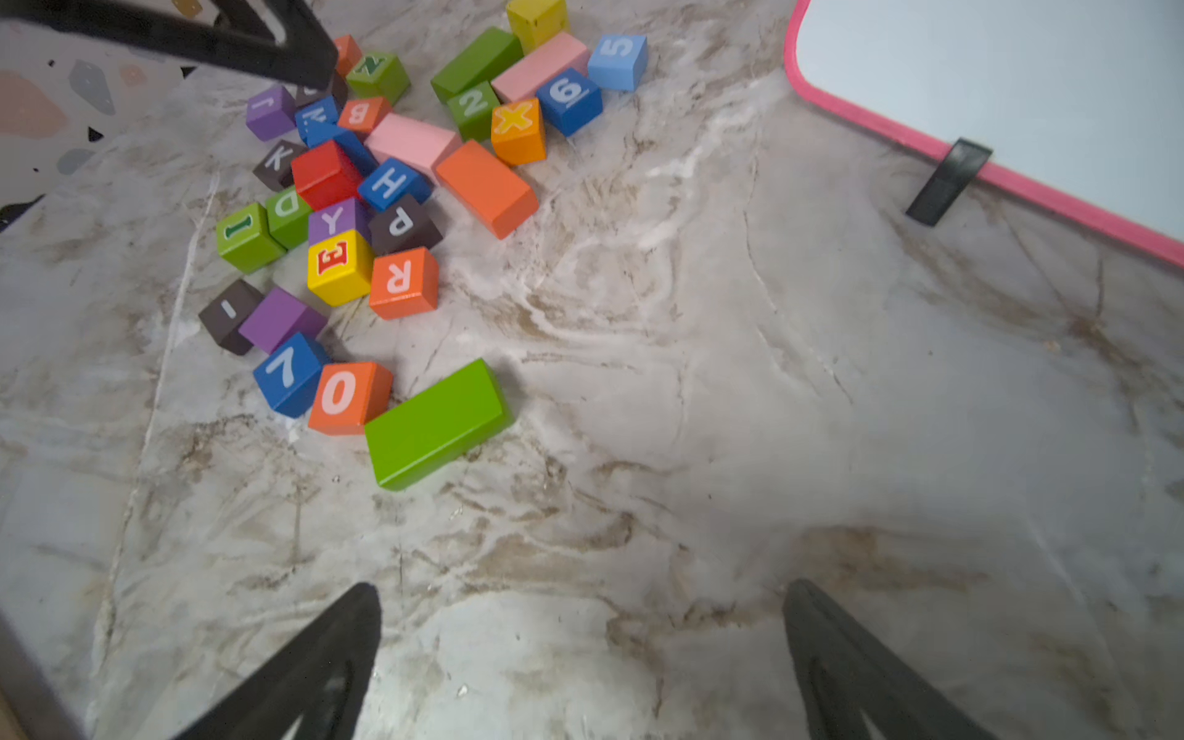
Question: If you read the image row by row starting at the top edge, which of the orange block at (x=495, y=193) or the plain green bar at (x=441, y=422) comes up first?
Answer: the orange block

Question: In the camera image, the orange block at (x=495, y=193) is absent from which side of the blue cube at (x=285, y=376): right or left?
Answer: left

